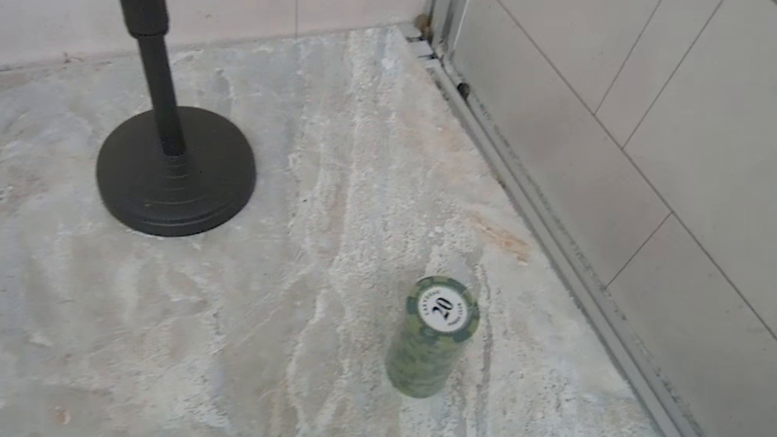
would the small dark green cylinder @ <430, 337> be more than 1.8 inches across nope
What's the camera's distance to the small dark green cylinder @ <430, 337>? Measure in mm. 270
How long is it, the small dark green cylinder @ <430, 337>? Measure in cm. 7.3
